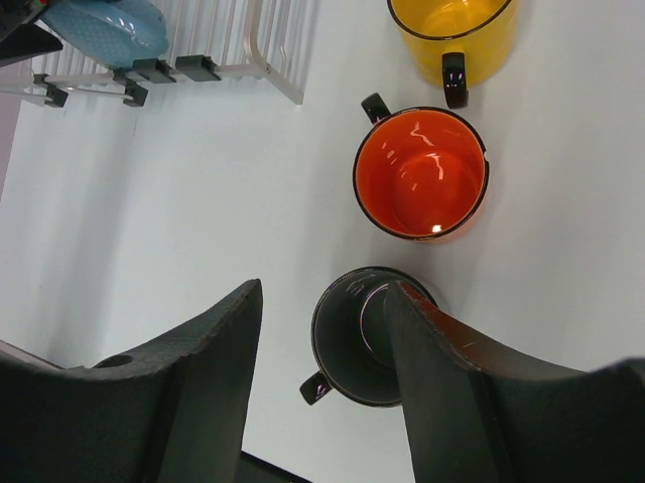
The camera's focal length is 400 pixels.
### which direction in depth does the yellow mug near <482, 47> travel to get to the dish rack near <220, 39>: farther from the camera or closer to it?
farther

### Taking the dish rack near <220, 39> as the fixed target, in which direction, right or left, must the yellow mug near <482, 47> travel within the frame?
left

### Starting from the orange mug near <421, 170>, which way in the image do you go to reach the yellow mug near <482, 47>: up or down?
up

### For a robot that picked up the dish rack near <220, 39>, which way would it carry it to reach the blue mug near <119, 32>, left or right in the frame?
left

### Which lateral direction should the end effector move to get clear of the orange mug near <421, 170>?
left

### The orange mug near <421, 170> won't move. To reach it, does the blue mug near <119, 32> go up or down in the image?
down

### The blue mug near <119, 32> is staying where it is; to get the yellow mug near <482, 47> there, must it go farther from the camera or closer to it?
farther

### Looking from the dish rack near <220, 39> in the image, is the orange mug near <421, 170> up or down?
down

